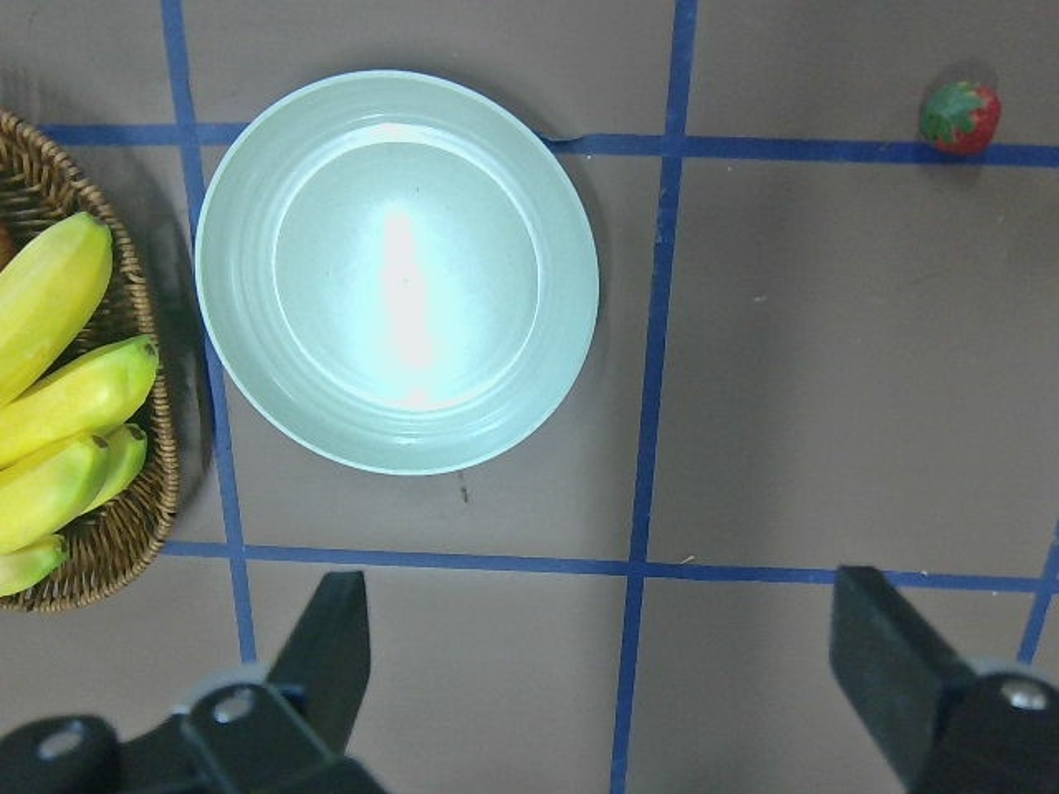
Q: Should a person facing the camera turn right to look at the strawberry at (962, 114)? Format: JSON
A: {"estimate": "no"}
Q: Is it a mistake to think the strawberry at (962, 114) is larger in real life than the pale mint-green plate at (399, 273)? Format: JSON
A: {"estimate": "yes"}
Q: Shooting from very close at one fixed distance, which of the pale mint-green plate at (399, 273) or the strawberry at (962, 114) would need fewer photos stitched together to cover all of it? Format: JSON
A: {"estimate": "the strawberry"}
